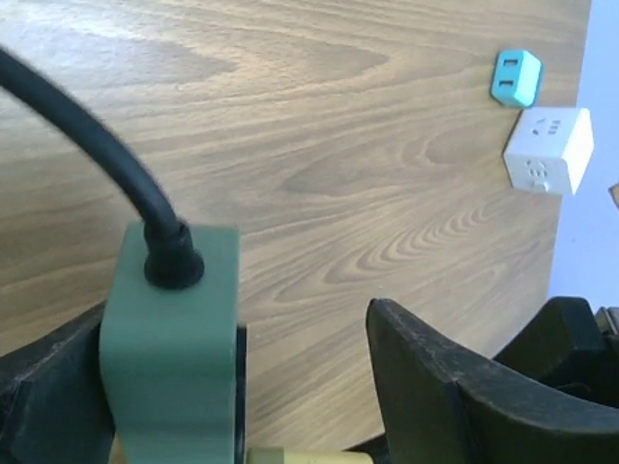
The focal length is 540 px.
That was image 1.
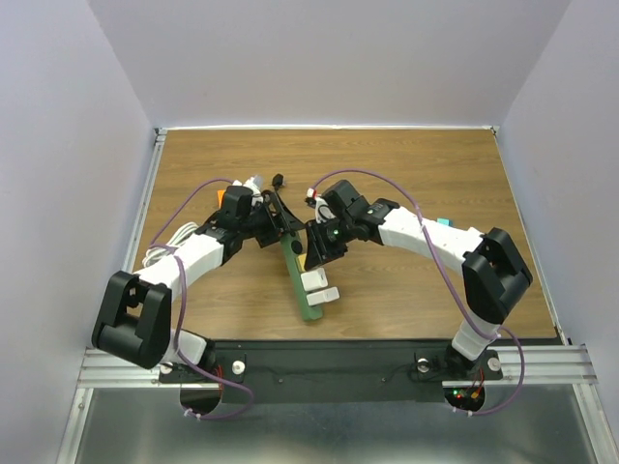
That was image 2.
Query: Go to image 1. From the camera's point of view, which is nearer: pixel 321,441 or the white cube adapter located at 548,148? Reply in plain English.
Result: Pixel 321,441, by the look of it.
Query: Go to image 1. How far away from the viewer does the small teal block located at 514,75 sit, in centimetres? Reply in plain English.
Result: Close to 47.2 centimeters.
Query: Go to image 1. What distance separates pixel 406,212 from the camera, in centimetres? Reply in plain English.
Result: Its depth is about 41.5 centimeters.
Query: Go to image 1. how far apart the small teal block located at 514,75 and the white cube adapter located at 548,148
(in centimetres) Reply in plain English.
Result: roughly 8.2 centimeters
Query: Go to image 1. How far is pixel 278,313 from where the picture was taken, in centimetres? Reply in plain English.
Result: Roughly 32.1 centimeters from the viewpoint.
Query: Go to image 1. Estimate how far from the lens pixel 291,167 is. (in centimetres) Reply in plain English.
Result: Pixel 291,167 sits about 30.5 centimeters away.
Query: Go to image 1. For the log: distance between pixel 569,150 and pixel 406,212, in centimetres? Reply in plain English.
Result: Estimated: 19.2 centimeters.
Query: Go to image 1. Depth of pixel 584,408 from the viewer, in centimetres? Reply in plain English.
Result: Its depth is about 7.7 centimeters.
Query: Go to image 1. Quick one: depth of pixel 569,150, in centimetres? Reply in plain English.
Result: About 50.3 centimeters.
